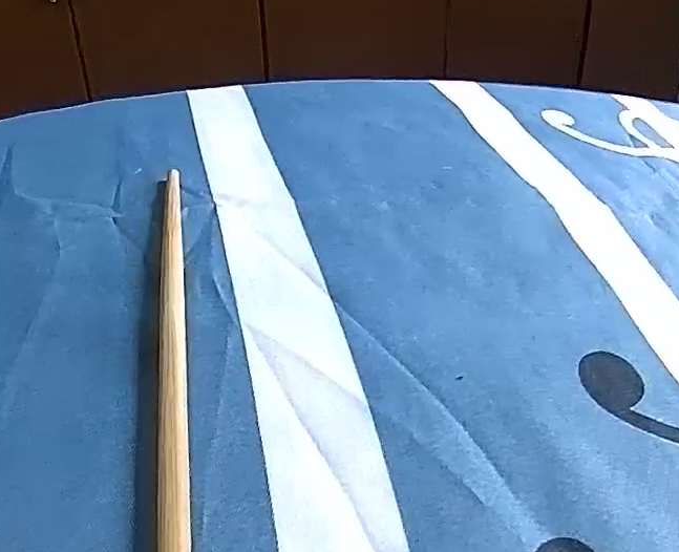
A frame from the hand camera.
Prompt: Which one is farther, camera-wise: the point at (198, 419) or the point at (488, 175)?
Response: the point at (488, 175)

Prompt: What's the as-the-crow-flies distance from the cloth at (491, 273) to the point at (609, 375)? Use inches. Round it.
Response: 2 inches

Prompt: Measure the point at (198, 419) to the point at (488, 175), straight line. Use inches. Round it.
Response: 7 inches

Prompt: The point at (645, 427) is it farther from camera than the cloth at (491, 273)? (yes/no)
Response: no

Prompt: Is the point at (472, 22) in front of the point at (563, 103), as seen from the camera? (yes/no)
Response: no

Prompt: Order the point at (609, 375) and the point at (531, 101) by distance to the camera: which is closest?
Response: the point at (609, 375)

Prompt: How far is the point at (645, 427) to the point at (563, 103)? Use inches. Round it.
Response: 9 inches

